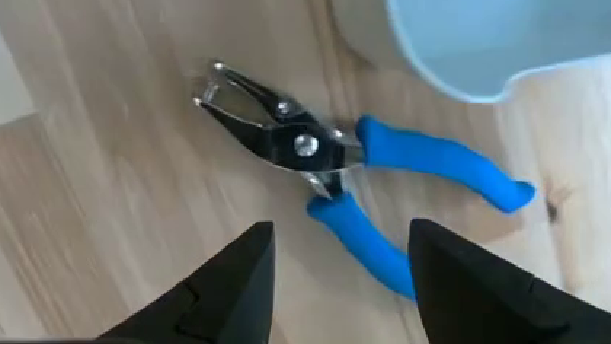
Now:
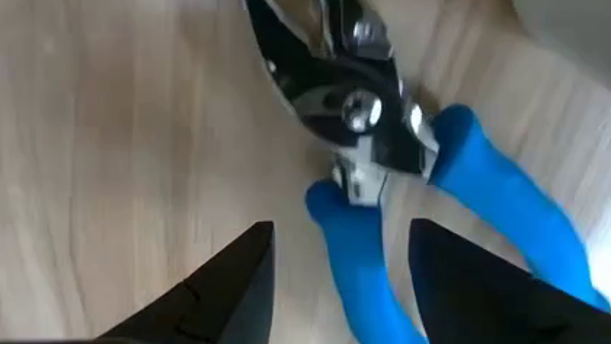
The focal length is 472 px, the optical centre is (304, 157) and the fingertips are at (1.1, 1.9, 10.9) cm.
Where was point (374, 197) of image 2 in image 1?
[341, 187]
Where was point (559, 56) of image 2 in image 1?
[403, 72]
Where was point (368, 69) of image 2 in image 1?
[298, 122]
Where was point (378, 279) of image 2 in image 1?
[374, 235]
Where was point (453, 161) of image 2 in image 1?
[371, 144]
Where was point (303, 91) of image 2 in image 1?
[271, 148]
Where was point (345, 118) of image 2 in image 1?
[299, 150]
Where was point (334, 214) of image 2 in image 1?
[327, 209]
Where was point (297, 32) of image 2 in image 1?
[253, 123]
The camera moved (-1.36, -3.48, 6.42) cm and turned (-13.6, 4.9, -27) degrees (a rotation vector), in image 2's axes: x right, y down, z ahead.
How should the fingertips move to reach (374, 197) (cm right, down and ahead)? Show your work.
In image 1: (341, 187)
Lens distortion: small
With the camera's turn undone = (341, 187) rotated by (13.6, -4.9, 27) degrees = (310, 83)
Shift in y = 83 − 197 = -114 px
Pixels from centre = 83 − 157 = -74 px
Depth = (focal length × move down − pixels from centre × move ahead) ÷ shift = (472 × (-3.48) − (-74) × 6.42) ÷ (-114) = (-1642.56 − (-475.08)) ÷ (-114) = -1167.48 ÷ (-114) = 10.2 cm
Right of the camera = (x − centre x) × depth ÷ focal length = (374 − 304) × 10.2 ÷ 472 = 1.5 cm
Down from the camera = (y − centre y) × depth ÷ focal length = (197 − 157) × 10.2 ÷ 472 = 0.9 cm
Offset = (right, down, depth) − fingertips = (1.5, 0.9, 10.2) − (1.1, 1.9, 10.9) = (0.4, -1.0, -0.7) cm
Between the fingers? maybe
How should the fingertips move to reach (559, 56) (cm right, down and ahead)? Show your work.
In image 1: (403, 72)
Lens distortion: small
With the camera's turn undone = (403, 72) rotated by (13.6, -4.9, 27) degrees = (423, 5)
Shift in x = 423 − 559 = -136 px
Pixels from centre = 423 − 304 = 119 px
Depth = (focal length × move right − pixels from centre × move ahead) ÷ shift = (472 × (-1.36) − 119 × 6.42) ÷ (-136) = (-641.92 − 763.98) ÷ (-136) = -1405.9 ÷ (-136) = 10.3 cm
Right of the camera = (x − centre x) × depth ÷ focal length = (559 − 304) × 10.3 ÷ 472 = 5.6 cm
Down from the camera = (y − centre y) × depth ÷ focal length = (56 − 157) × 10.3 ÷ 472 = -2.2 cm
Offset = (right, down, depth) − fingertips = (5.6, -2.2, 10.3) − (1.1, 1.9, 10.9) = (4.5, -4.1, -0.6) cm
Between the fingers? no
